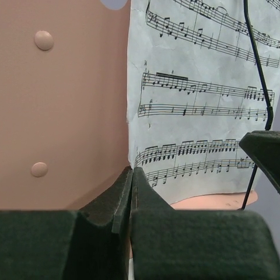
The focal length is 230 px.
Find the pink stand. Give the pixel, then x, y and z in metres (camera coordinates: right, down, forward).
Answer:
(32,105), at (-0.051, -0.017, 0.110)

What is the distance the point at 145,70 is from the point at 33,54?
6.5 cm

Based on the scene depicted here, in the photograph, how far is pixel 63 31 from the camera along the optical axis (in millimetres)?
109

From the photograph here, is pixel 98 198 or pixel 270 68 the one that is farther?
pixel 270 68

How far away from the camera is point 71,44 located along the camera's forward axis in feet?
0.371

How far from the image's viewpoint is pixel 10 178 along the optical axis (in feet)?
0.372

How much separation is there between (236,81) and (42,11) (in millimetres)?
164

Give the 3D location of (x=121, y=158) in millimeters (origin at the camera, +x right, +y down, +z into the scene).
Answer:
(-12, 12, 153)

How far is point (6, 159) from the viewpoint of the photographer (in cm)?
11.0

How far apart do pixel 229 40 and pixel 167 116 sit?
83mm

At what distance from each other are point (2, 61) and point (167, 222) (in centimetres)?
10.2

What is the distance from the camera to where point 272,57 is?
0.732 ft

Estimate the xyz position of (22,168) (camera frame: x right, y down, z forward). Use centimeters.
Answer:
(-5.9, 1.5, 11.5)

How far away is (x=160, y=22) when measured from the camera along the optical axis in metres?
0.140

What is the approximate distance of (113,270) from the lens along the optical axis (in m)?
0.067

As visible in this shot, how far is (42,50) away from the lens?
10.6 centimetres

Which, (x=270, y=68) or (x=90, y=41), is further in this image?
(x=270, y=68)

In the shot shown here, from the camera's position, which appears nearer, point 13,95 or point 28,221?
point 28,221
